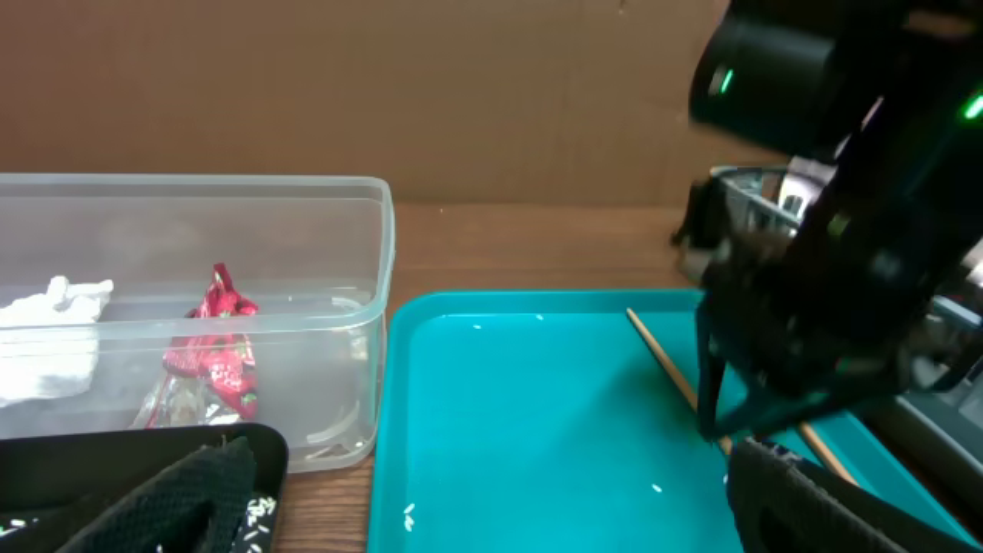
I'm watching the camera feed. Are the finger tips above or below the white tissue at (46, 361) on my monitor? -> below
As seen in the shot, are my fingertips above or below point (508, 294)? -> below
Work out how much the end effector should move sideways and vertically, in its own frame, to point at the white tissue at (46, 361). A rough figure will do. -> 8 in to the left; 2 in down
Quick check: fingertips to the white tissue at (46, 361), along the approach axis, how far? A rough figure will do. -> 4 in
